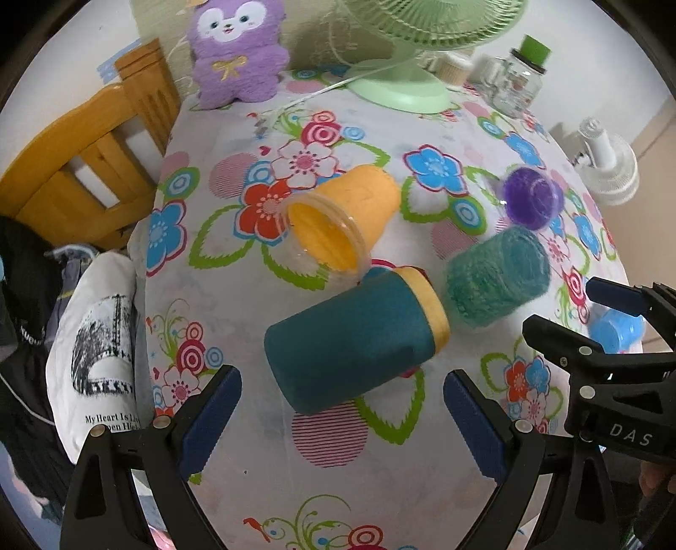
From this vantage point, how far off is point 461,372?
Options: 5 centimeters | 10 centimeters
10 centimeters
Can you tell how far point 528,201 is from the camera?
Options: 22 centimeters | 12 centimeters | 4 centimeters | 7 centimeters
22 centimeters
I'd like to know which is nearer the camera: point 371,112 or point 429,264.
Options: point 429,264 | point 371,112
point 429,264
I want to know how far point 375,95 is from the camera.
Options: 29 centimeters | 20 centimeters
29 centimeters
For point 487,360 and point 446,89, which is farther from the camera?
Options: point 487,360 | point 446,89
point 446,89
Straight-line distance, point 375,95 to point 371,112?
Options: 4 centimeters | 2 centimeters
4 centimeters
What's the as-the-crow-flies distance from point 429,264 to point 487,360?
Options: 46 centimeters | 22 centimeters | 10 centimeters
10 centimeters
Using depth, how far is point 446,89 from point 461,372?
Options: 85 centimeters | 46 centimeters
46 centimeters
